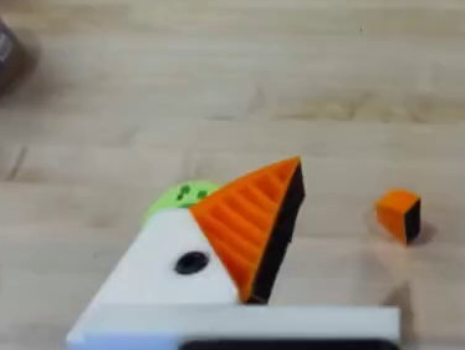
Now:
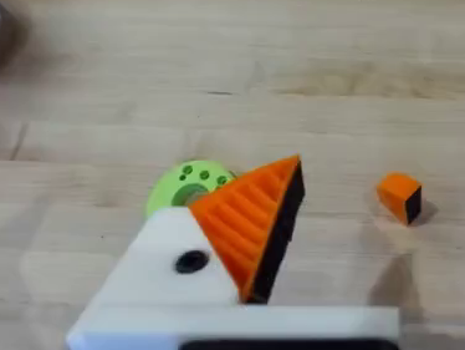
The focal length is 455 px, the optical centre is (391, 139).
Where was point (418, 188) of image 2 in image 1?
[417, 202]
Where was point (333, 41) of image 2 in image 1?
[334, 70]
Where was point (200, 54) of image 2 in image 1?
[204, 81]
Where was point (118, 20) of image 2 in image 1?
[127, 50]
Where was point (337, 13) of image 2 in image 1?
[339, 44]
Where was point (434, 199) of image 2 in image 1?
[433, 220]
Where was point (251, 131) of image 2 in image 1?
[251, 154]
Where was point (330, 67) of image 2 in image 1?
[330, 94]
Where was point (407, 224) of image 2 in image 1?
[405, 244]
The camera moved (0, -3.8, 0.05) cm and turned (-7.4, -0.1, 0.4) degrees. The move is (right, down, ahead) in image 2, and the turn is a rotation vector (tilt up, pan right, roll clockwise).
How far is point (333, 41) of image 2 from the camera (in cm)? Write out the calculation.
Same point in image 1: (334, 70)
Lens distortion: small
With the camera's turn undone = (334, 70) rotated by (7.4, 0.1, -0.4) degrees = (332, 9)
Shift in y = 9 - 41 = -32 px
Pixels from centre = 9 - 139 = -130 px
Depth = (focal length * move down - pixels from centre * move ahead) / shift = (455 * (-3.8) - (-130) * 0.05) / (-32) = (-1729 - (-6.5)) / (-32) = -1722.5 / (-32) = 53.8 cm
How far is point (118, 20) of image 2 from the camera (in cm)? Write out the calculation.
Same point in image 1: (127, 50)
Lens distortion: small
With the camera's turn undone = (127, 50) rotated by (7.4, 0.1, -0.4) degrees = (118, -11)
Shift in y = -11 - 20 = -31 px
Pixels from centre = -11 - 139 = -150 px
Depth = (focal length * move down - pixels from centre * move ahead) / shift = (455 * (-3.8) - (-150) * 0.05) / (-31) = (-1729 - (-7.5)) / (-31) = -1721.5 / (-31) = 55.5 cm
